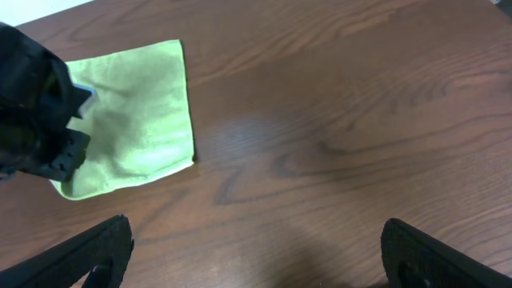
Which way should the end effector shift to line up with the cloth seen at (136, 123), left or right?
left
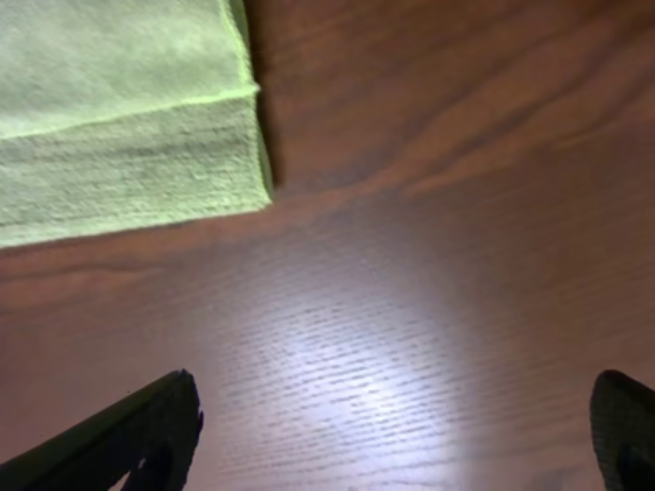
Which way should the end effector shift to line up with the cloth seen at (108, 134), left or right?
left
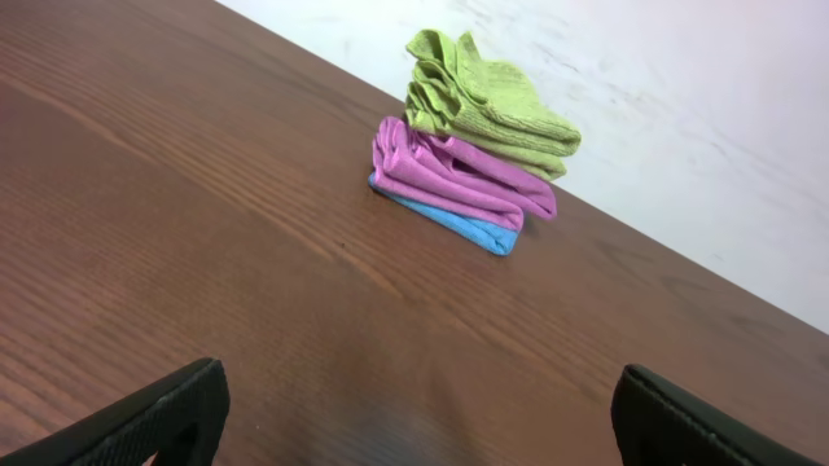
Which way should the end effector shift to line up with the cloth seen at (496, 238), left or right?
right
